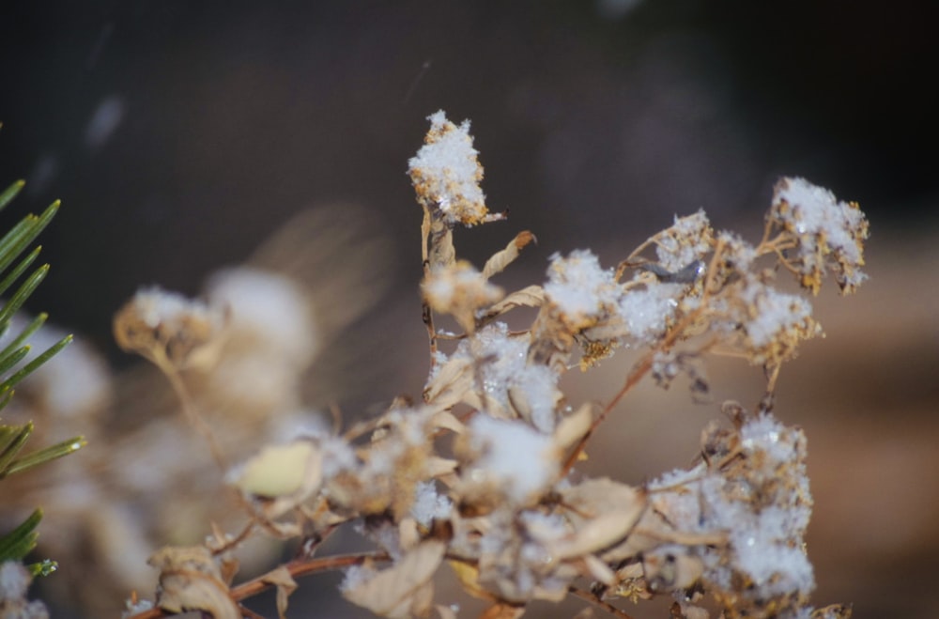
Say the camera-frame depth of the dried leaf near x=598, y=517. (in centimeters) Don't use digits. Fifteen centimetres.
